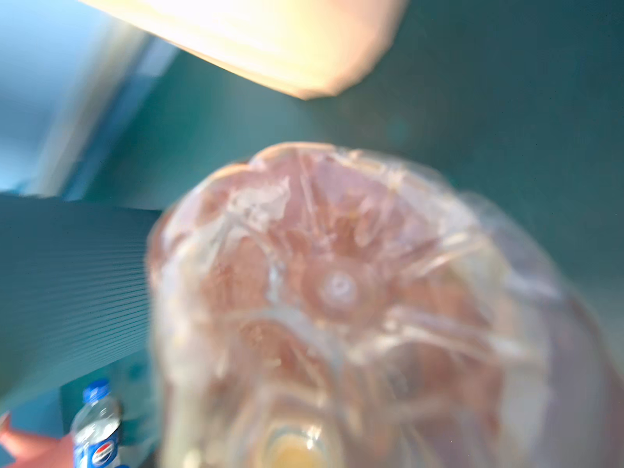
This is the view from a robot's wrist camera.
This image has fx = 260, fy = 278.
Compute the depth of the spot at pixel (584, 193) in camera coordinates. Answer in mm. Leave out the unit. 158
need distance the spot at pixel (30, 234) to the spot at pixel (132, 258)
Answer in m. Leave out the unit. 0.093
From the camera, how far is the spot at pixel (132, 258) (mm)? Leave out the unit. 317
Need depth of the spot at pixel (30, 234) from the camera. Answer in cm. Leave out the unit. 24.6
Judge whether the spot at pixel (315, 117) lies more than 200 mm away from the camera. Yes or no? Yes
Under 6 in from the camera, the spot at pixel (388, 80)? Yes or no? No
